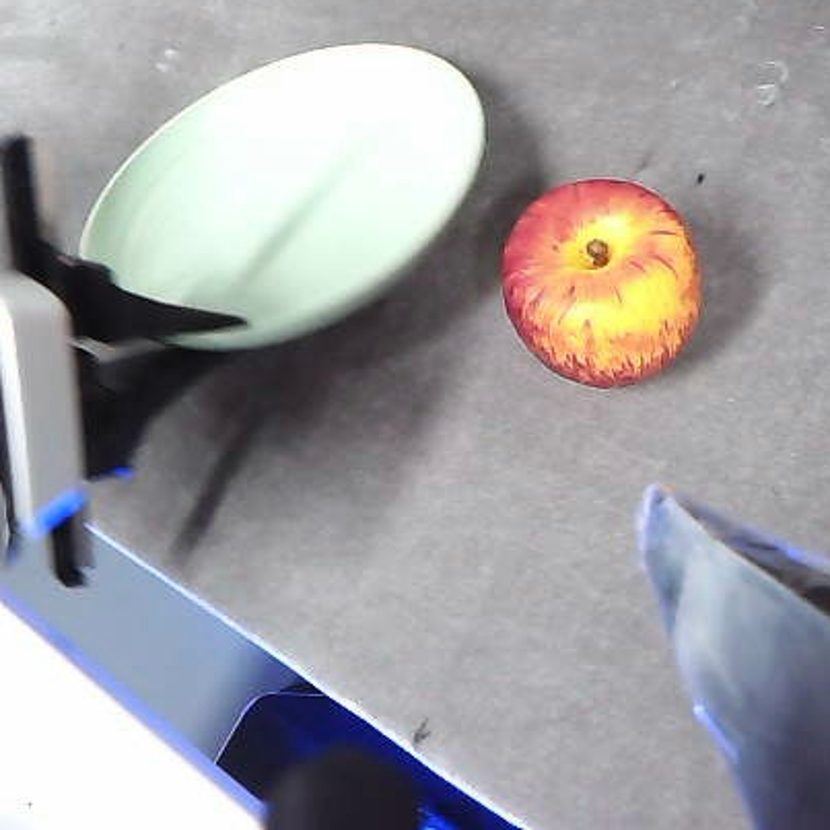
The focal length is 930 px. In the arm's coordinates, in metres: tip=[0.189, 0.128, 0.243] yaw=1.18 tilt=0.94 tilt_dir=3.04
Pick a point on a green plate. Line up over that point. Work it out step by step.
Green plate: pixel (295, 192)
Going straight down, the gripper lands at: (567, 722)
Gap right in the picture: about -0.098 m
Gap up in the picture: about 0.238 m
Picture right, in the arm's axes = (cos(yaw), sin(yaw)) = (cos(1.18), sin(1.18)) = (0.381, 0.925)
Picture up, in the arm's axes = (-sin(yaw), cos(yaw)) = (-0.925, 0.381)
Move = gap right * picture right + gap up * picture up = -0.098 * (0.381, 0.925) + 0.238 * (-0.925, 0.381) = (-0.257, 0.000) m
Goal = tip + move = (0.189, 0.128) + (-0.257, 0.000) = (-0.068, 0.128) m
Length of the move = sqrt((-0.257)^2 + 0.000^2) = 0.257 m
Lined up already (within 0.02 m)? 0.257 >= 0.02, so no
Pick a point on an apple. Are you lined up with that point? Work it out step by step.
Apple: pixel (602, 279)
Going straight down, the gripper lands at: (567, 722)
Gap right in the picture: about 0.038 m
Gap up in the picture: about 0.130 m
Picture right, in the arm's axes = (cos(yaw), sin(yaw)) = (cos(1.18), sin(1.18)) = (0.381, 0.925)
Picture up, in the arm's axes = (-sin(yaw), cos(yaw)) = (-0.925, 0.381)
Move = gap right * picture right + gap up * picture up = 0.038 * (0.381, 0.925) + 0.130 * (-0.925, 0.381) = (-0.106, 0.085) m
Goal = tip + move = (0.189, 0.128) + (-0.106, 0.085) = (0.083, 0.213) m
Length of the move = sqrt((-0.106)^2 + 0.085^2) = 0.136 m
Lined up (within 0.02 m)? 0.136 >= 0.02, so no
